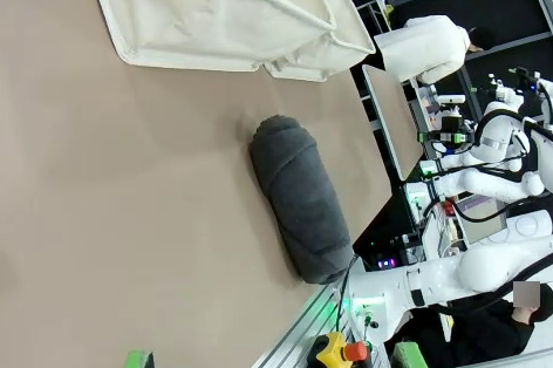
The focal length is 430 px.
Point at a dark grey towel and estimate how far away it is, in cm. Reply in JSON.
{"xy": [289, 171], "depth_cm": 48.2}
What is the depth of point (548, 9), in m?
3.036
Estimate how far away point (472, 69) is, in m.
3.706
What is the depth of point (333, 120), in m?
0.833
